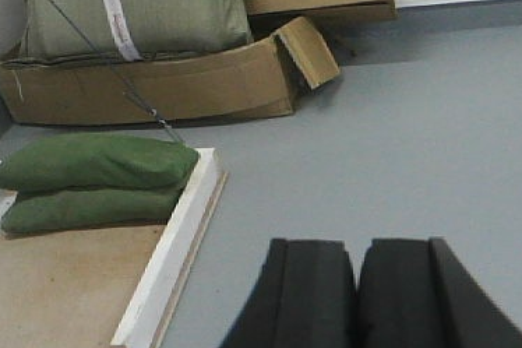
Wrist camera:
**Question:** How far does the green sack at (x=70, y=160) extend at its longest (feet)?
**Answer:** 1.5 ft.

**Question:** Any idea how wide the green sack at (x=70, y=160) is (feet)?
**Answer:** 0.4 ft.

**Question:** Tell me how far into the scene the green sack at (x=70, y=160) sits, measured from the camera. Measure in feet.
**Answer:** 5.3 ft.

